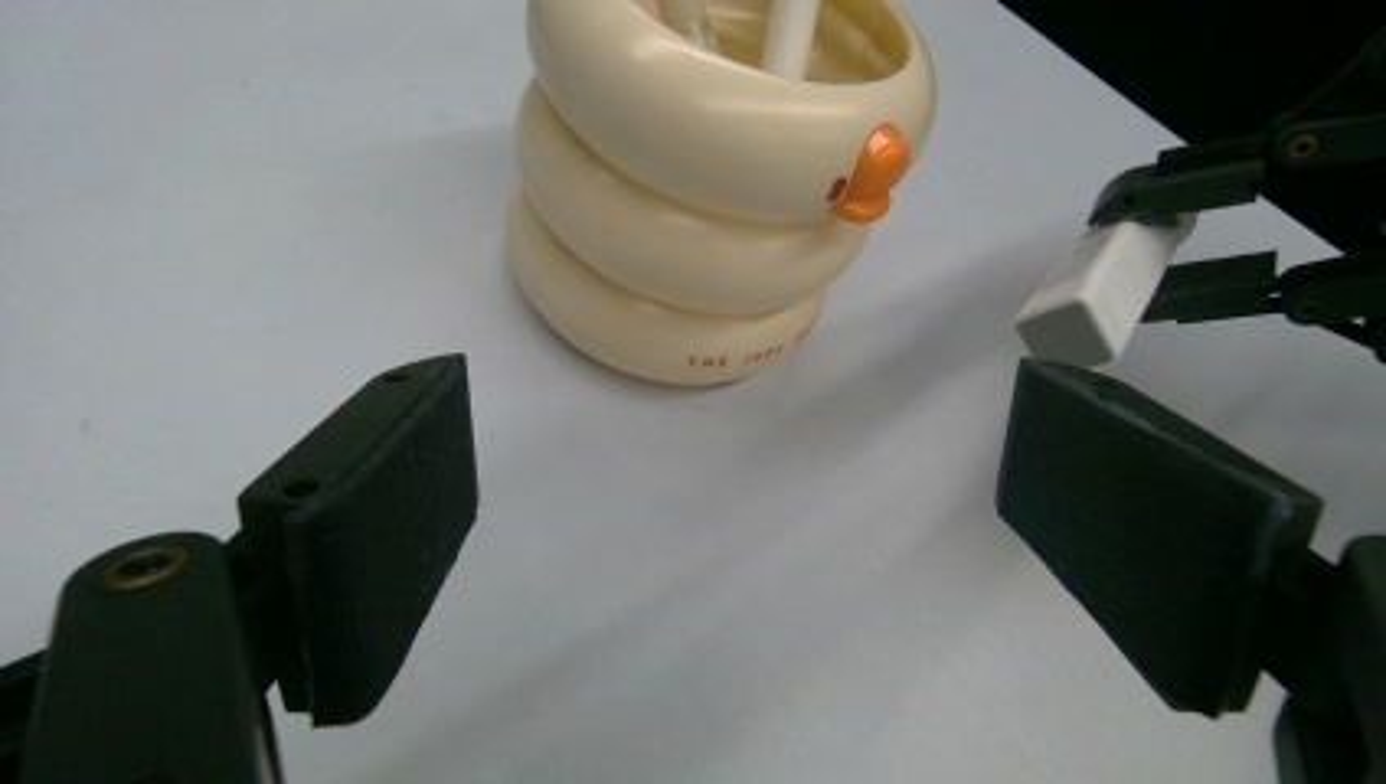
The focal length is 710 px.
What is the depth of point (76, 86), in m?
0.22
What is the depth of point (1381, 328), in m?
0.19
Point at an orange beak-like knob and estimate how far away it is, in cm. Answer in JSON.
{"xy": [858, 197], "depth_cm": 15.8}
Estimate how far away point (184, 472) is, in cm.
16.3
